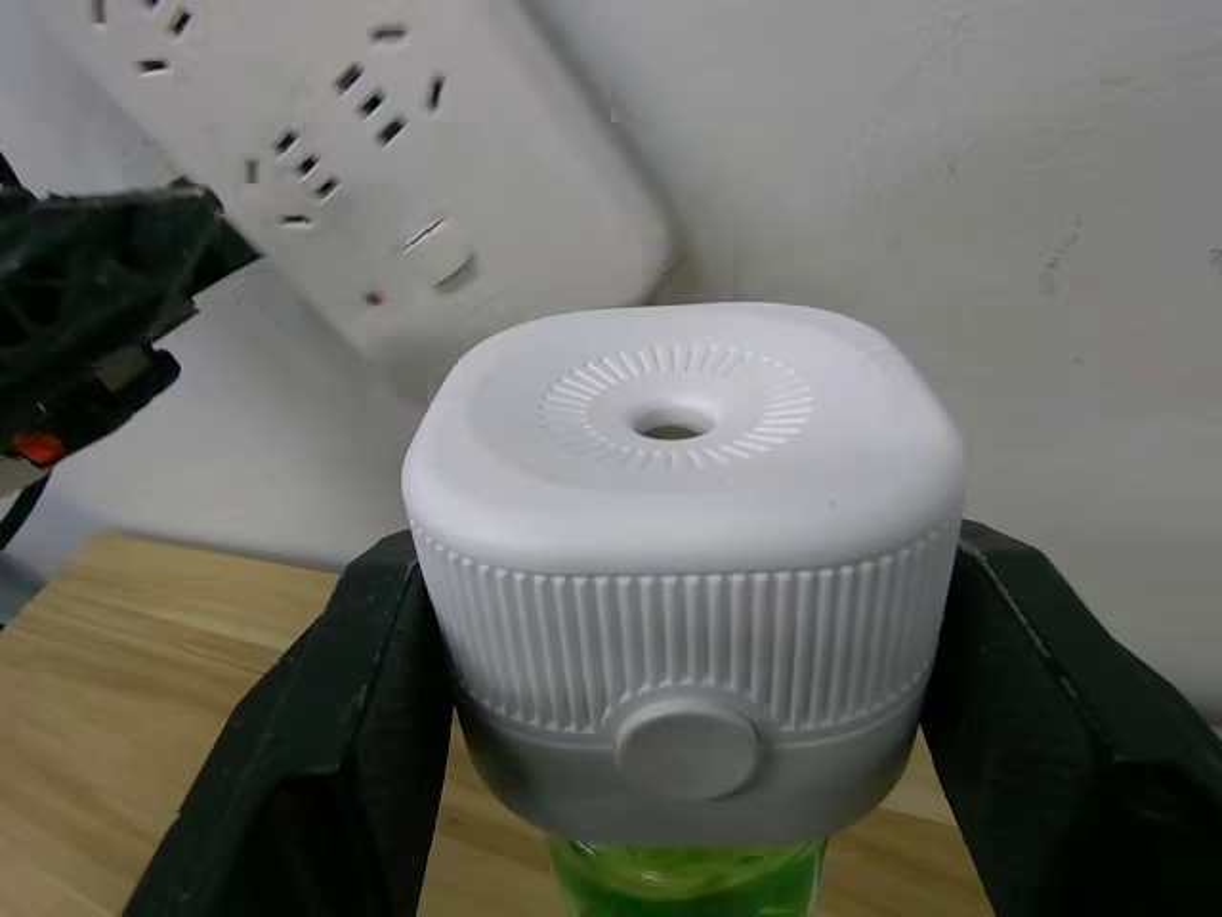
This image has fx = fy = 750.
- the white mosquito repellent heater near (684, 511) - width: 4.9 cm
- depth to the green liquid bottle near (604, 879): 8.4 cm
